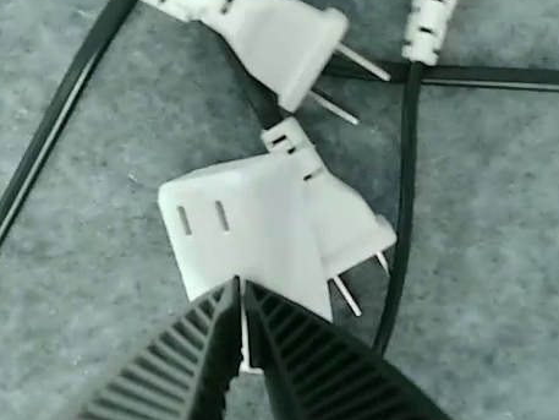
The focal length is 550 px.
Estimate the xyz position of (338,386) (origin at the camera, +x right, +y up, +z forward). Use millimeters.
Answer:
(10, -29, 91)

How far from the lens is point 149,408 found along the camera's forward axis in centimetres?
8.6

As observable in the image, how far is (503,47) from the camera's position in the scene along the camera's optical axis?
0.425ft

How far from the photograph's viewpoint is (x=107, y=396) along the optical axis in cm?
8.9

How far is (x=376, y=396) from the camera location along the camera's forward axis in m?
0.09

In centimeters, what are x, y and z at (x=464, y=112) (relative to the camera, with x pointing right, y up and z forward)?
(4.6, 2.4, 13.6)

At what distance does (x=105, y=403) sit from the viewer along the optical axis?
8.7 cm

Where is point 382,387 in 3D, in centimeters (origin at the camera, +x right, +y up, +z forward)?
(1.7, -2.9, 9.0)

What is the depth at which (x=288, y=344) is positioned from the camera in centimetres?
10.1

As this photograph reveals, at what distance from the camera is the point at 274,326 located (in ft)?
0.35

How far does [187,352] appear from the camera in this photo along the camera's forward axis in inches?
3.83

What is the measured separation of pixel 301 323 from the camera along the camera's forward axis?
106mm
